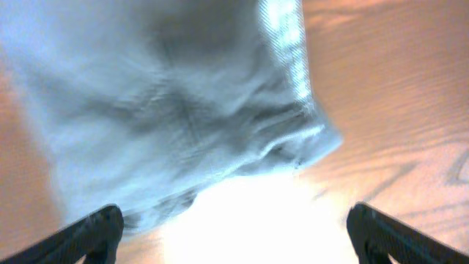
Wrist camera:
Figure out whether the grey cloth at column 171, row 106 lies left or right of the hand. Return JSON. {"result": "left"}
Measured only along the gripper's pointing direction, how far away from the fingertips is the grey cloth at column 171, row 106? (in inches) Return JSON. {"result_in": 6.7}
